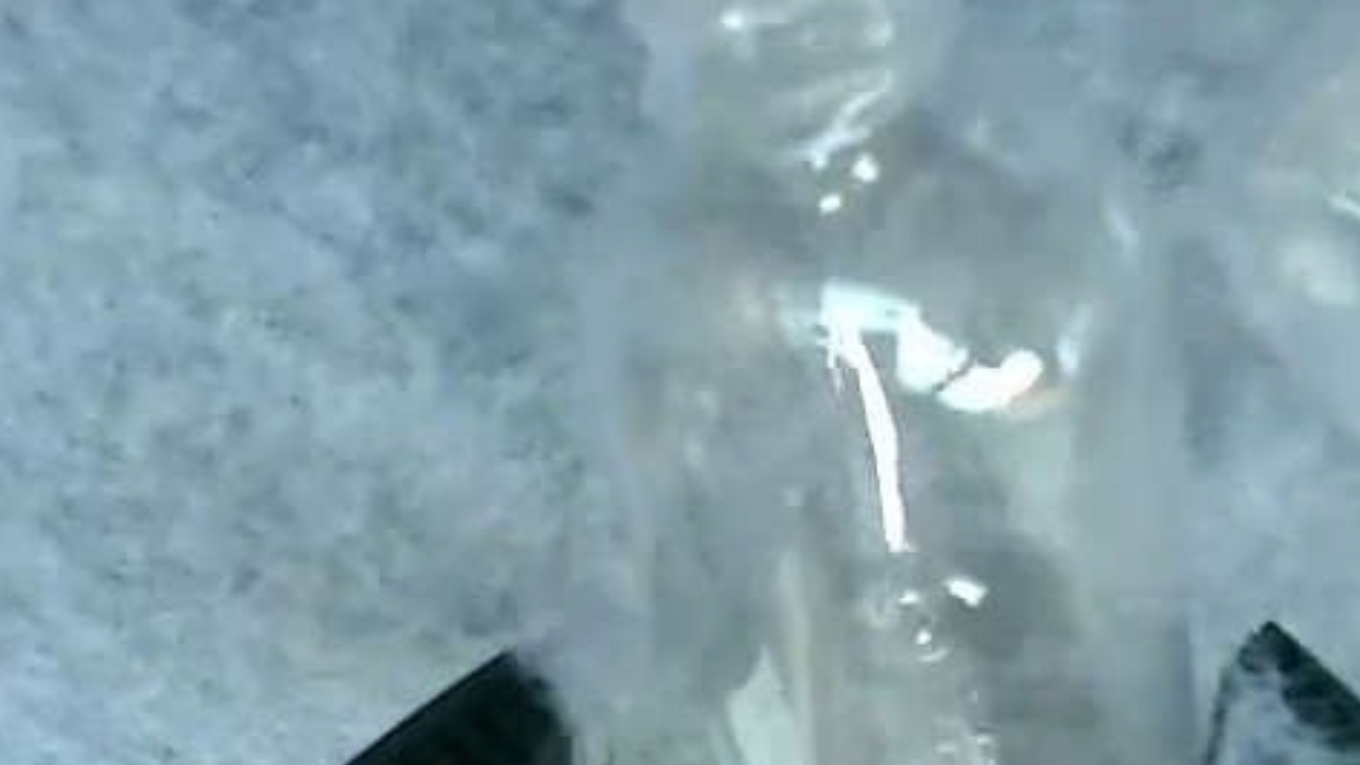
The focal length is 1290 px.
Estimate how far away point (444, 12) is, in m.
0.104
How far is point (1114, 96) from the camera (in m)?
0.099
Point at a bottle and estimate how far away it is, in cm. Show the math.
Pixel: (895, 401)
Edge pixels: (635, 524), (1179, 427)
Apparent span = √((1179 - 635)² + (524 - 427)²) = 553 px
Real span ≈ 5.3 cm
Distance = focal length × real span / apparent span = 1290 × 5.3 / 553 = 12.4 cm
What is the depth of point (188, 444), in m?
0.139
